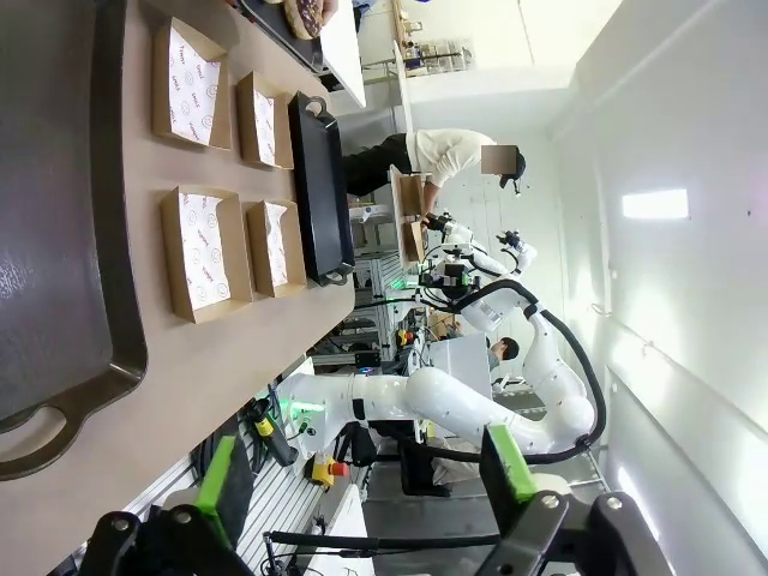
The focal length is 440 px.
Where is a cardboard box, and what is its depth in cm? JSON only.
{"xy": [268, 275], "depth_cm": 60.7}
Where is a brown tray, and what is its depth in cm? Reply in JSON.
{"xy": [73, 348], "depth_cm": 28.6}
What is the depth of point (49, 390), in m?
0.256
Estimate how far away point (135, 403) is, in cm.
35.5
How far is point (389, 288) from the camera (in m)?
2.580
